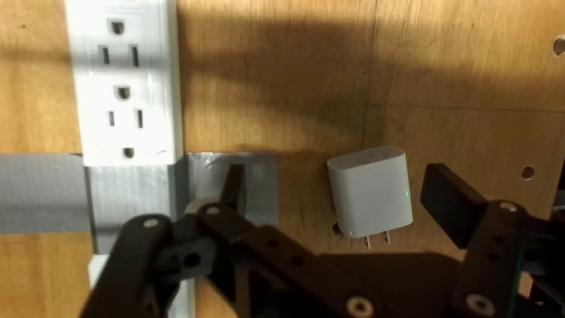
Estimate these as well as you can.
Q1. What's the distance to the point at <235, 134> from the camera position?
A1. 19 cm.

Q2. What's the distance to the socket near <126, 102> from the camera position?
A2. 15 cm.

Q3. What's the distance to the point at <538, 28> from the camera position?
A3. 20 cm.

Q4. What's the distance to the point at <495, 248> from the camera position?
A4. 9 cm.

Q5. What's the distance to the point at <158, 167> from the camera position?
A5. 16 cm.

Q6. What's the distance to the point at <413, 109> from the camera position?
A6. 20 cm.

